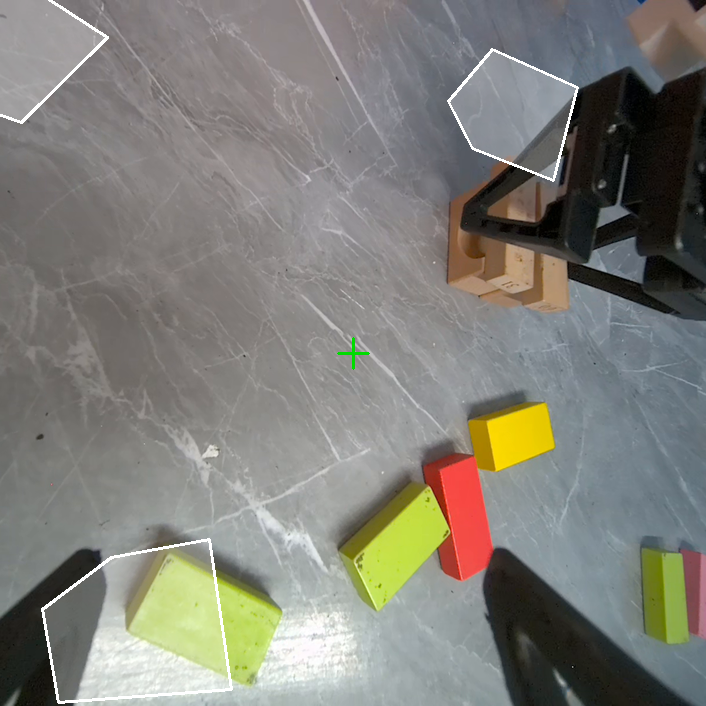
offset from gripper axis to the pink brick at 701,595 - right by 33.5 cm, down by 22.7 cm
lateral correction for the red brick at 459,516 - right
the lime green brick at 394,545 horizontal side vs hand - right
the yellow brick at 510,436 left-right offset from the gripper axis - right by 14.1 cm
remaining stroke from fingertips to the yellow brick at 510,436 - 14.0 cm
